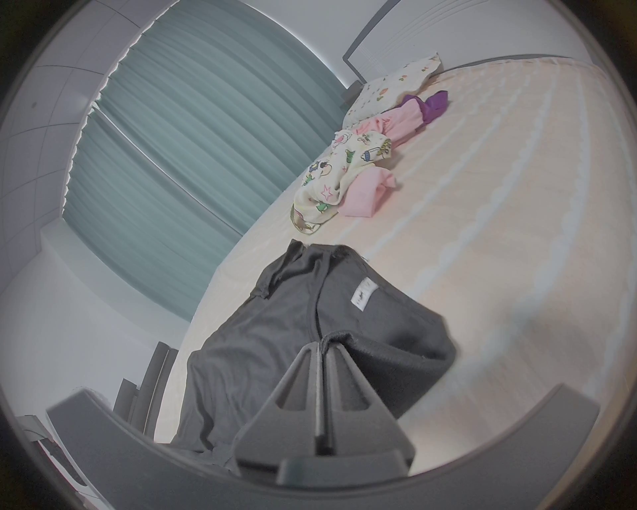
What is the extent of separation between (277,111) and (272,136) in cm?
23.5

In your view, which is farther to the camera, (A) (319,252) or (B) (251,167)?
(B) (251,167)

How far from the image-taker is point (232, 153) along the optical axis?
4.225 ft

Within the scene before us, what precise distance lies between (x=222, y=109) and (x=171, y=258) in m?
1.612

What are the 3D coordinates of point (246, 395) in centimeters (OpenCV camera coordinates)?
(-9.8, 19.1, 18.4)

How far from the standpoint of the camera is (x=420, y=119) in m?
0.282

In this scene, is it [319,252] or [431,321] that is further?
[319,252]

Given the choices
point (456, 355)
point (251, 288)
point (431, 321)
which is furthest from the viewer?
point (251, 288)

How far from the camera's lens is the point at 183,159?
118.3 cm

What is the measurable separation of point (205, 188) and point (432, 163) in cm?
174.3

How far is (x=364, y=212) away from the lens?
0.256 meters

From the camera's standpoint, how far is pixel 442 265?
0.131 m

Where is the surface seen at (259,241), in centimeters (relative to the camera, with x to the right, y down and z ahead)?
(-24.7, -5.9, 69.9)

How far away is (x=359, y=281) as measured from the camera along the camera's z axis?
191 mm

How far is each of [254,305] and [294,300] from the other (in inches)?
5.11

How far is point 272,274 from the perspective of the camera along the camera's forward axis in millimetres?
311

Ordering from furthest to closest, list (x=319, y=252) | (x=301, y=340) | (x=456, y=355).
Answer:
(x=319, y=252), (x=301, y=340), (x=456, y=355)

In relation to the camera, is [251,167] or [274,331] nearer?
[274,331]

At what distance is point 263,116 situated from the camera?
119.4 centimetres

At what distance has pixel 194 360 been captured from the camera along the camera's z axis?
39.5 cm

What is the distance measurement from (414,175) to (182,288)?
2.494 metres

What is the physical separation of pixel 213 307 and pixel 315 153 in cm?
148.2

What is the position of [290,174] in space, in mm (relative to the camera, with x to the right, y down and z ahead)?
(-252, -745, 1494)
